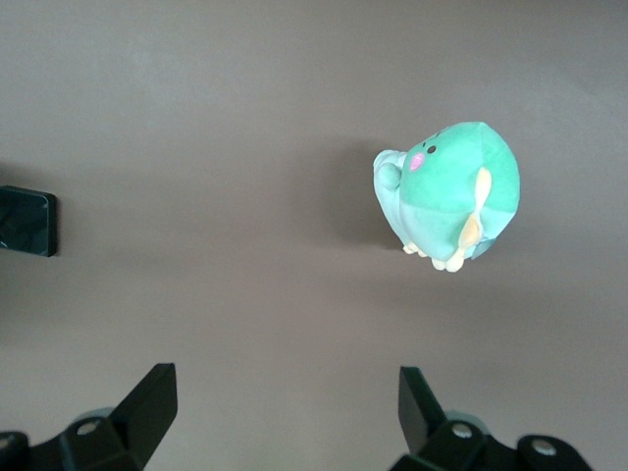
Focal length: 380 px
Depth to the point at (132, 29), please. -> about 44.5 centimetres
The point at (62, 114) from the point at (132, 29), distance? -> about 13.8 centimetres
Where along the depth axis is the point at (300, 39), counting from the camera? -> about 44.6 centimetres
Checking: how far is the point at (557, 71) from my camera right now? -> about 45.1 centimetres
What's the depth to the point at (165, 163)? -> about 48.4 centimetres
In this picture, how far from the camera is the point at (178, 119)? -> about 47.0 centimetres
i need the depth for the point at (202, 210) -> about 49.8 centimetres
